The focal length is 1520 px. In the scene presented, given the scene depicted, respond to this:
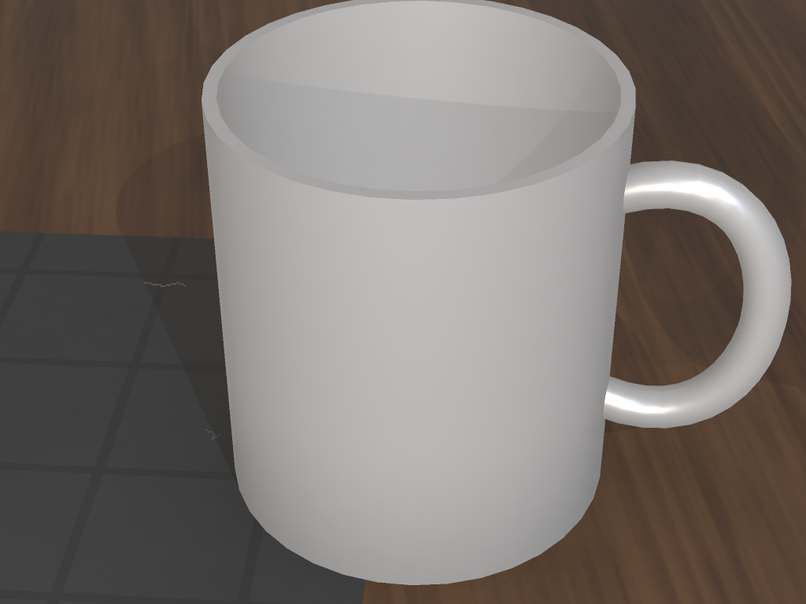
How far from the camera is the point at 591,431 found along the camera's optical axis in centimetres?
33.9

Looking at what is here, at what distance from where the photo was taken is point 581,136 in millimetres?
343

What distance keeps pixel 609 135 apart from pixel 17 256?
212 mm

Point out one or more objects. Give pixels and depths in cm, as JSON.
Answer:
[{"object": "mug", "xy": [443, 307], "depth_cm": 29.2}]

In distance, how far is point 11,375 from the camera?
0.397 m

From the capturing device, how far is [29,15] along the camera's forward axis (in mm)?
576

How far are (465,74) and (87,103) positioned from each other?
204 mm

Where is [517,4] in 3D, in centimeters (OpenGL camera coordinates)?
(4.4, 11.4, -58.3)

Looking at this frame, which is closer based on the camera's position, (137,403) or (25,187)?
(137,403)

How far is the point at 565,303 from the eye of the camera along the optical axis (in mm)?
305

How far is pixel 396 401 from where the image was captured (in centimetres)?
30.6

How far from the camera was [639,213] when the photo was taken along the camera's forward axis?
0.461 metres

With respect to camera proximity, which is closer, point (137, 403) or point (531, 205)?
point (531, 205)

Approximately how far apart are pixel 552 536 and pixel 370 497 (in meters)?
0.048

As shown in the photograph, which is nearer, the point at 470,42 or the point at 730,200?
the point at 730,200

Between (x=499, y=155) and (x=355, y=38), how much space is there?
4.5 cm

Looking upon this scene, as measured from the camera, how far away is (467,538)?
329 millimetres

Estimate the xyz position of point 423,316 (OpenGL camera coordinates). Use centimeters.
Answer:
(0.4, -0.3, -29.3)
